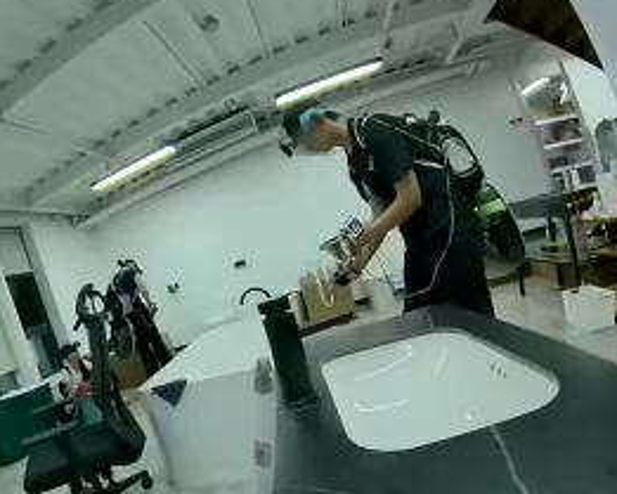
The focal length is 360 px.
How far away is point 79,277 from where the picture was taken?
4380mm

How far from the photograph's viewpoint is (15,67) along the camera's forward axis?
6.250ft

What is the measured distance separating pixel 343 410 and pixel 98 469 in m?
1.159

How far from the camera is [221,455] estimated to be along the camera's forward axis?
4.823 ft

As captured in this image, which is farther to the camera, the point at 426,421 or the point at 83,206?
the point at 83,206

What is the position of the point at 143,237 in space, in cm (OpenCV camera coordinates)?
(-235.0, -21.5, 491.6)

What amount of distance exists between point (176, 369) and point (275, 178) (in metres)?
3.630

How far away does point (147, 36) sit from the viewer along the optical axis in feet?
8.131

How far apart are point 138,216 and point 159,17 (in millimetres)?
3185

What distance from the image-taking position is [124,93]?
2986 millimetres

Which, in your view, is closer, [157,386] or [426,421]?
[426,421]

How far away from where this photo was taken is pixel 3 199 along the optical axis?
3.163 m

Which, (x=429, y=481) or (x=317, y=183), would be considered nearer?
(x=429, y=481)

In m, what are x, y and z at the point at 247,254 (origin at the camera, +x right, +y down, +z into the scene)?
(-0.816, 0.085, 4.972)

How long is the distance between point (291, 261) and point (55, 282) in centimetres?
321.7

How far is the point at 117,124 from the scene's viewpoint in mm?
3428

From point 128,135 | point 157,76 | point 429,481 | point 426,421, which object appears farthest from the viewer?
point 128,135

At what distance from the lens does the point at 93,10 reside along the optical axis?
1946 mm

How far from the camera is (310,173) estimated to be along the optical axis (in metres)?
5.025

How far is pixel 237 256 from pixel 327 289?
1392mm

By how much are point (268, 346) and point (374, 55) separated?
3.511 m

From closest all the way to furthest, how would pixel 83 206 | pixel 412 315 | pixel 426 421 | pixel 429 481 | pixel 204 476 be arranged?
pixel 429 481 < pixel 426 421 < pixel 412 315 < pixel 204 476 < pixel 83 206

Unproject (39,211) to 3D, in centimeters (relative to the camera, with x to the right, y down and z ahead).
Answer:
(-344.0, -66.5, 389.5)
